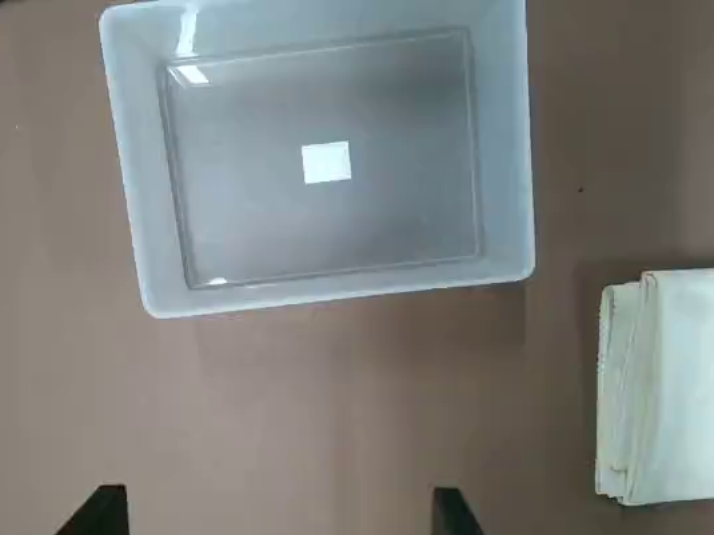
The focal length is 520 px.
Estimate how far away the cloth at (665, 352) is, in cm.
55.2
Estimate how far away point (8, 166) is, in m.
0.511
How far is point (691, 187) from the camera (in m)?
0.504
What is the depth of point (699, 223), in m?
0.509
